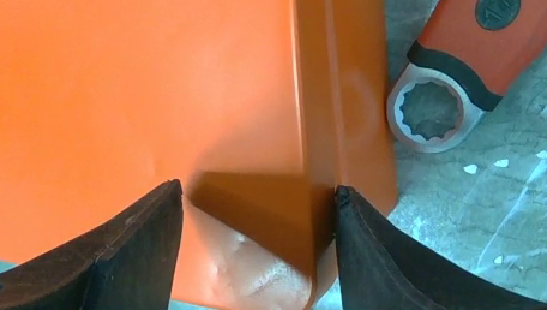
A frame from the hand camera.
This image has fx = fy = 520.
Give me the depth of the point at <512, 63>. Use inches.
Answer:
Somewhere near 6.3 in.
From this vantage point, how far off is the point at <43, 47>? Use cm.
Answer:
The camera is 17.9 cm from the point at <43, 47>.
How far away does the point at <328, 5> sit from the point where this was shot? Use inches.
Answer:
Close to 5.7 in.
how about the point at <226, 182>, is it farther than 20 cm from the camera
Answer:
no
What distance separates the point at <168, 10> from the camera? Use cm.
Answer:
Its depth is about 14.8 cm.
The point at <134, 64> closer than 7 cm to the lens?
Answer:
no
